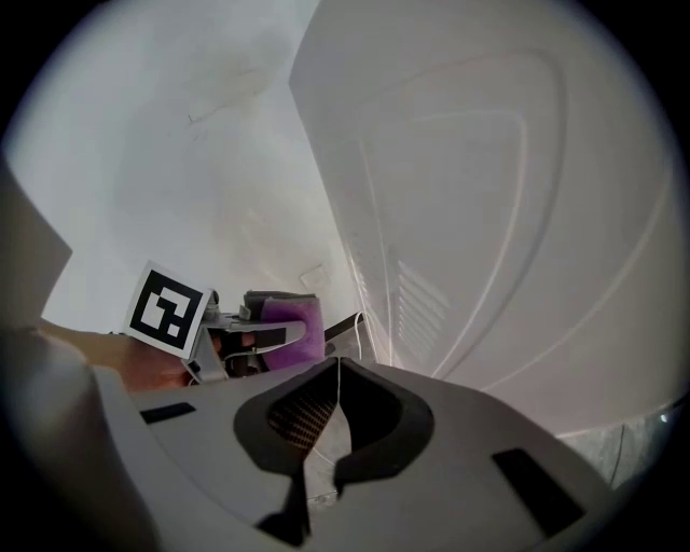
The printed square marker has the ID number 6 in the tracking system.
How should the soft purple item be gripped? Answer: Gently, by a thick fold
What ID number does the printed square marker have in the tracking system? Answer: The marker's ID number is 6.
Depth estimate for the purple cloth at (311,344), please. (in millimetres) Answer: About 221 mm
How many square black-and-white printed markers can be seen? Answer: There is one square black-and-white marker.
How long would a straight line from the point at (364,336) to the point at (267,226) be? (in millimetres) Answer: About 638 mm
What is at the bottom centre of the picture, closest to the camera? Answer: A gripper's jaws
I'd like to know the distance between the purple cloth at (311,344) and the point at (223,356). (in millimetres) Answer: About 115 mm
